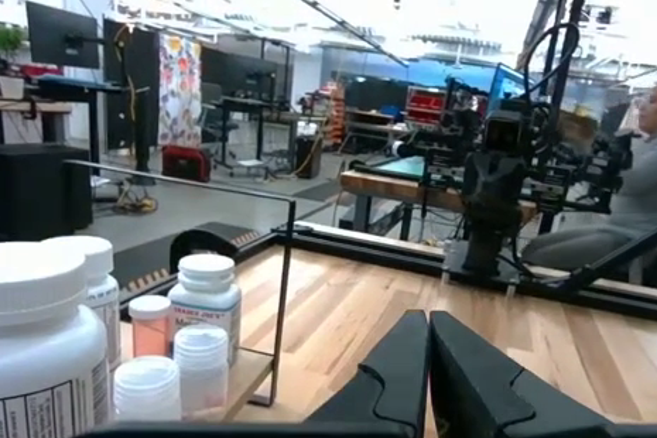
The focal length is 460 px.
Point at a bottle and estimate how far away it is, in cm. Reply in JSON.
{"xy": [206, 294], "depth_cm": 34.1}
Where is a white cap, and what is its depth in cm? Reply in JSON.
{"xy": [9, 283], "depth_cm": 17.4}
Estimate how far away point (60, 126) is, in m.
3.312
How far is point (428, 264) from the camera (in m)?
0.795
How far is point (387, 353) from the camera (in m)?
0.081
